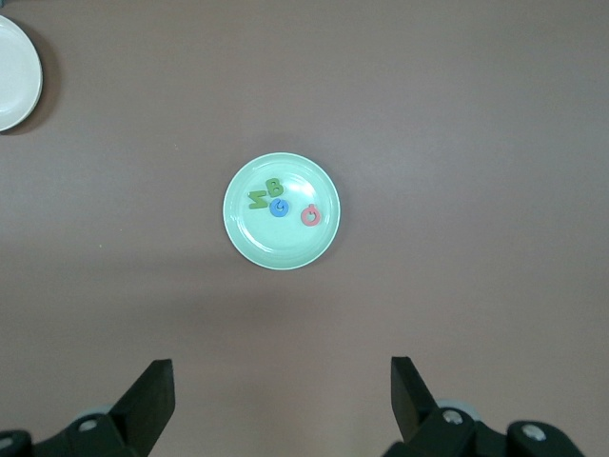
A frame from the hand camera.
What is the distance between the camera and the spot at pixel 536,45? Approx. 0.61m.
distance camera the spot at pixel 225,396 Approx. 0.67m.
Find the depth of the spot at pixel 170,106. Approx. 0.64m.
Where along the depth axis is the spot at pixel 35,85, counting from the camera? Approx. 0.62m.
Where along the depth axis is the spot at pixel 544,239, counting from the camera? Approx. 0.64m.
Give me the range from the camera to the spot at pixel 253,89. Approx. 0.63m.
does the spot at pixel 461,218 sit further than 0.4m away from the lens
(Y/N) Y.
